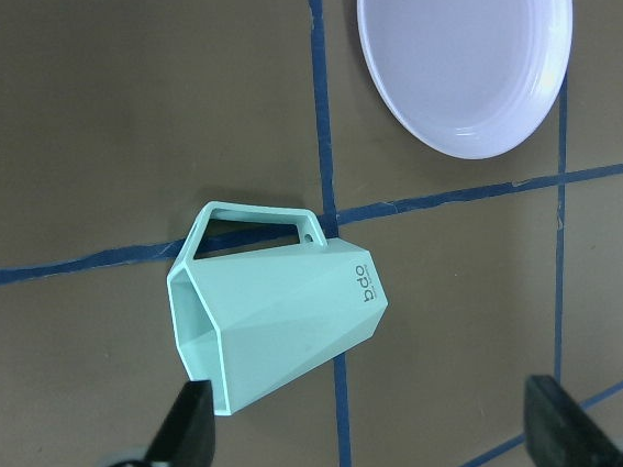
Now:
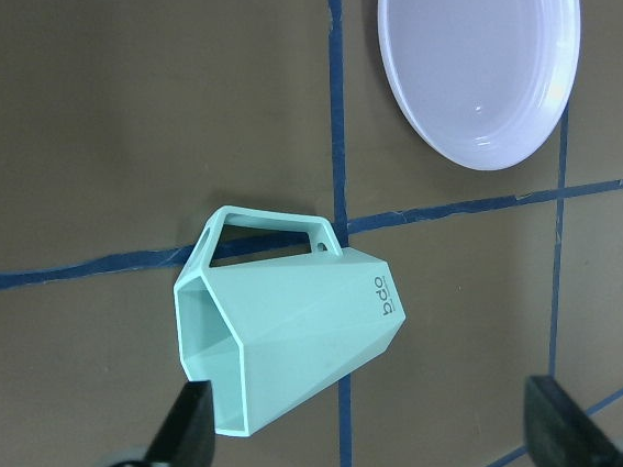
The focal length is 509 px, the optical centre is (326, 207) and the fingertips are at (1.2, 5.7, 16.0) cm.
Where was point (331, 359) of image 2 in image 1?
[312, 343]
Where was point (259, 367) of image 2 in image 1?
[234, 350]
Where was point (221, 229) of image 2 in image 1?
[207, 223]
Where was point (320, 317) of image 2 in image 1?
[296, 303]
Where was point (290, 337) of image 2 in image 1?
[266, 323]
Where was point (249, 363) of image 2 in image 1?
[227, 347]
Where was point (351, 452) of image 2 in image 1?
[349, 433]
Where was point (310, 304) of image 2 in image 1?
[287, 292]
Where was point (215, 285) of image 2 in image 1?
[197, 275]
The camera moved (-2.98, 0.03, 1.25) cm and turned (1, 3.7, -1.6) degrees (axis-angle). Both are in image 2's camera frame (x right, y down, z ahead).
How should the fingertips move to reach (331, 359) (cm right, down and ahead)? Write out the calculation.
Same point in image 1: (312, 343)
Lens distortion: small
Without the rotation = (312, 343) rotated by (-1, -3.7, 1.6) degrees = (275, 352)
Shift in x = 275 - 331 = -56 px
Pixels from centre = 275 - 326 = -51 px
Depth = (focal length * move right - pixels from centre * move ahead) / shift = (509 * (-2.98) - (-51) * 1.25) / (-56) = (-1516.82 - (-63.75)) / (-56) = -1453.07 / (-56) = 25.9 cm
Right of the camera = (x - centre x) * depth / focal length = (331 - 326) * 25.9 / 509 = 0.3 cm
Down from the camera = (y - centre y) * depth / focal length = (359 - 207) * 25.9 / 509 = 7.7 cm
From the fingertips = (right, down, depth) - fingertips = (0.3, 7.7, 25.9) - (1.2, 5.7, 16.0) = (-0.9, 2.0, 9.9) cm
Between the fingers? no
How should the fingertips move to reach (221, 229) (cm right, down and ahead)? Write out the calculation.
Same point in image 1: (207, 223)
Lens distortion: small
Without the rotation = (207, 223) rotated by (-1, -3.7, 1.6) degrees = (171, 228)
Shift in x = 171 - 221 = -50 px
Pixels from centre = 171 - 326 = -155 px
Depth = (focal length * move right - pixels from centre * move ahead) / shift = (509 * (-2.98) - (-155) * 1.25) / (-50) = (-1516.82 - (-193.75)) / (-50) = -1323.07 / (-50) = 26.5 cm
Right of the camera = (x - centre x) * depth / focal length = (221 - 326) * 26.5 / 509 = -5.5 cm
Down from the camera = (y - centre y) * depth / focal length = (229 - 207) * 26.5 / 509 = 1.1 cm
From the fingertips = (right, down, depth) - fingertips = (-5.5, 1.1, 26.5) - (1.2, 5.7, 16.0) = (-6.7, -4.6, 10.5) cm
Between the fingers? no
